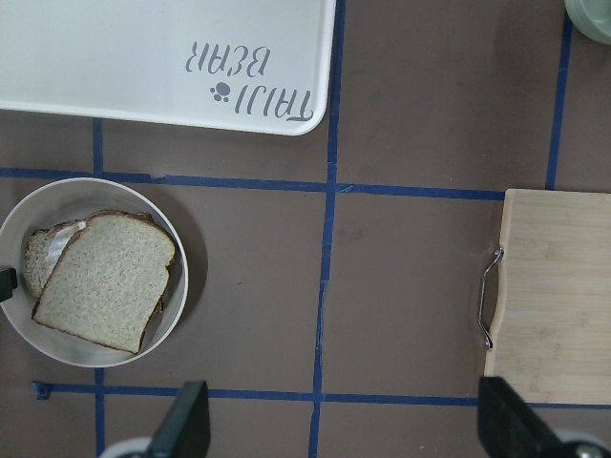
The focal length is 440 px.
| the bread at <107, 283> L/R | Left |
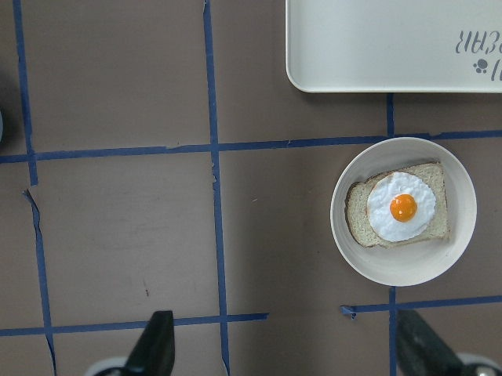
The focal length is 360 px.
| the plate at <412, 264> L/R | Right |
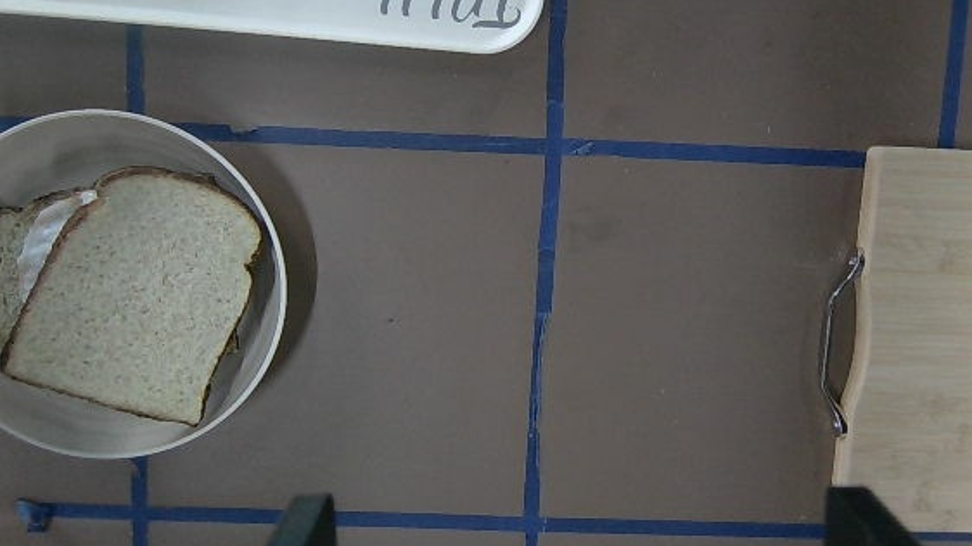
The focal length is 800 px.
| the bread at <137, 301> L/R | Left |
